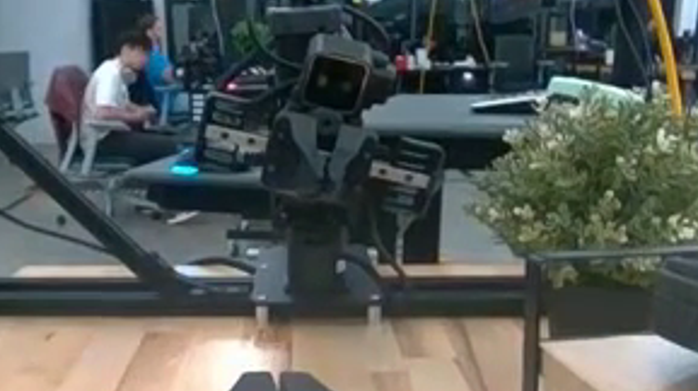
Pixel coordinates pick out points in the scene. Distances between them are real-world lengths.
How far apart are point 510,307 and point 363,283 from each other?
14.4 centimetres

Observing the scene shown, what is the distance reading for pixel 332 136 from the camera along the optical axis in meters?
0.599

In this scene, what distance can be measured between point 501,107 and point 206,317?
671 millimetres

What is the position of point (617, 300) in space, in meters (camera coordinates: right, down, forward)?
(0.191, 0.078, 0.605)

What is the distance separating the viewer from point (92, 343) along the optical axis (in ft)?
2.244

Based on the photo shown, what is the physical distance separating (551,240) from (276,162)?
0.670 ft

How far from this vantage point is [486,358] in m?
0.684

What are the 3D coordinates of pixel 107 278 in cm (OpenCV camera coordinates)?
(-26.1, 8.9, 81.1)

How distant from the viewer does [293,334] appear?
72.6cm

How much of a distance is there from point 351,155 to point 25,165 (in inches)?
13.53

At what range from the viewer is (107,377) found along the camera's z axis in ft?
2.012

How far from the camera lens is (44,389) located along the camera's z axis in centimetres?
58.8

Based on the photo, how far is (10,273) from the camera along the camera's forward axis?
32.91 inches

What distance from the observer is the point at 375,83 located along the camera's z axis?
2.014 ft

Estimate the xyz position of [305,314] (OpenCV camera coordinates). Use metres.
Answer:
(-0.044, 0.117, 0.761)

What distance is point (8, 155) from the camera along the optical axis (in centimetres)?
72.1
